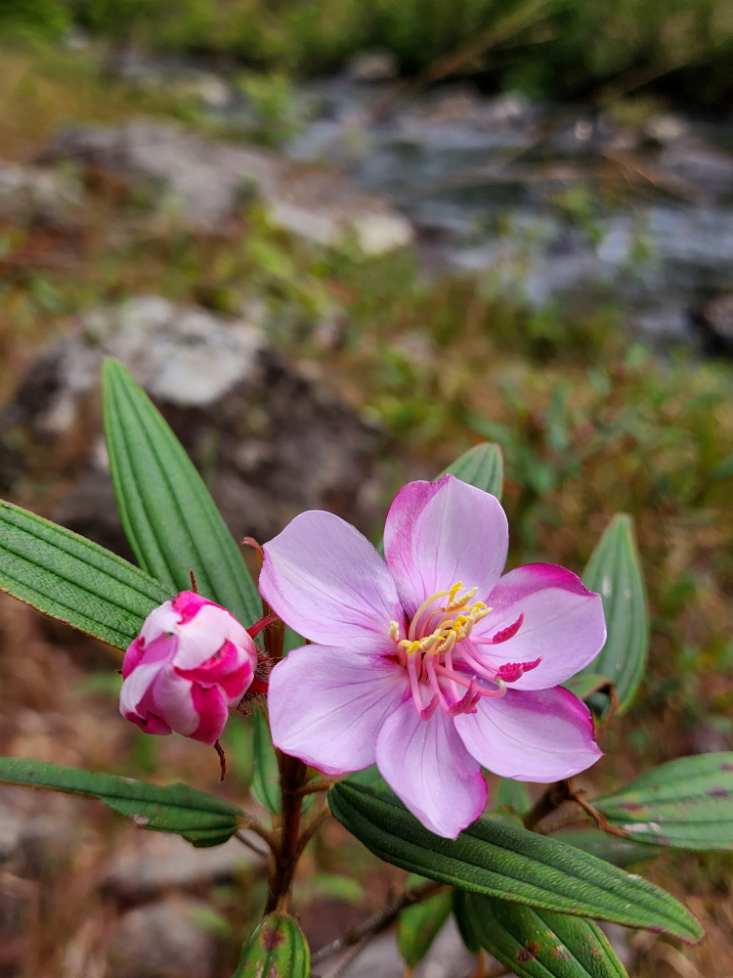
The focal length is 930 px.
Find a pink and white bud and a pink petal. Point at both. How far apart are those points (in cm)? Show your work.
Pink and white bud: at (188, 669), depth ≈ 13.6 cm
Pink petal: at (531, 735), depth ≈ 15.9 cm
Difference in the image plane ≈ 5.6 cm
Depth difference = 15.9 − 13.6 = 2.3 cm
Straight-line distance = √(difference in the image plane² + depth difference²) = √(5.6² + 2.3²) = 6.1 cm
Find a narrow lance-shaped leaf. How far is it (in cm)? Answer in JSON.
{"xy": [507, 866], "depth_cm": 14.8}
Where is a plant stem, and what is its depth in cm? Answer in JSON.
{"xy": [286, 832], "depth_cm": 17.4}
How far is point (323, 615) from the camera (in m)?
0.162
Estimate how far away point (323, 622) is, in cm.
16.1
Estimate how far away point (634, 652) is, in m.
0.226
